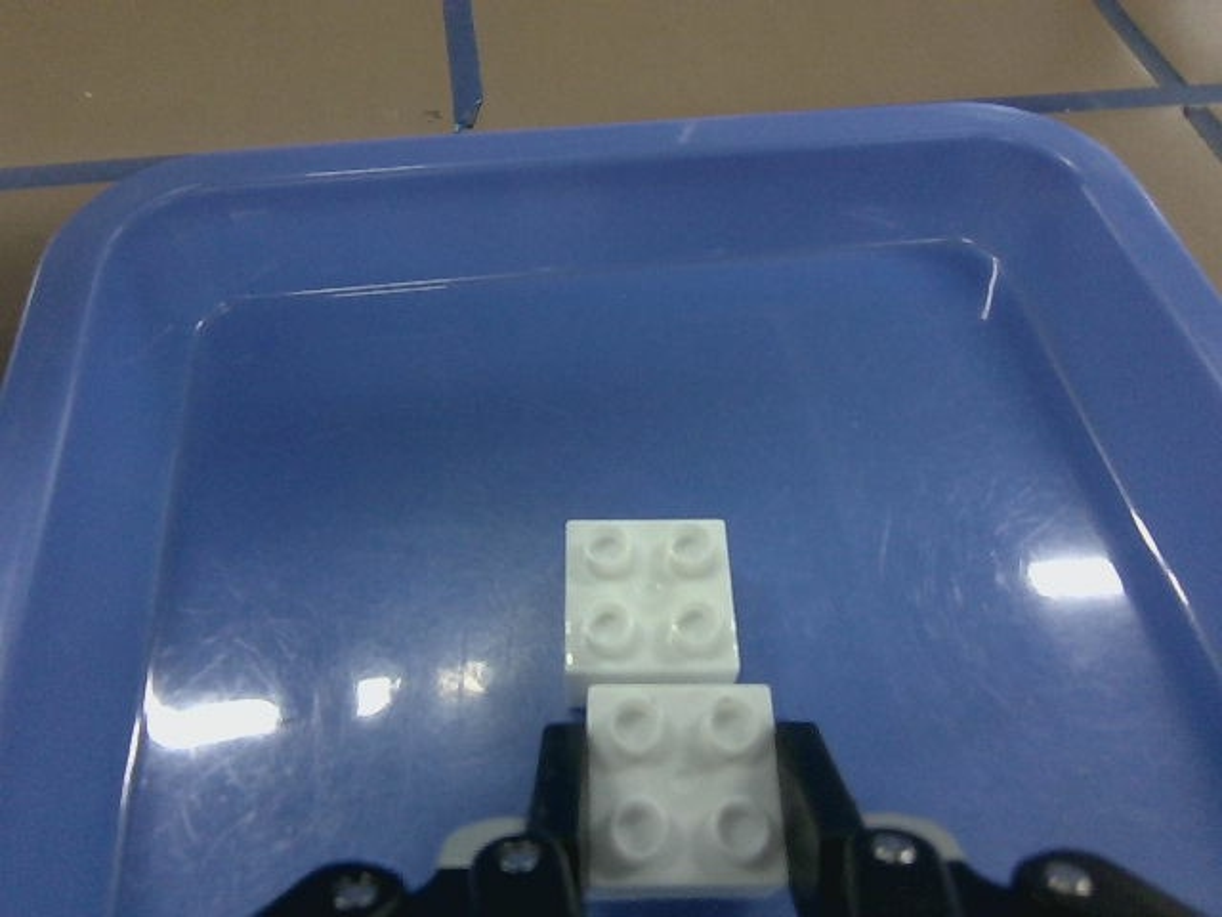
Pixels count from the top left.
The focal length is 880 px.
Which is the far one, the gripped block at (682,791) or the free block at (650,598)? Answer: the free block
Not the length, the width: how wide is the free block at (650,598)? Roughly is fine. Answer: 31 millimetres
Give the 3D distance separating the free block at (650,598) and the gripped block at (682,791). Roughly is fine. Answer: 37 millimetres
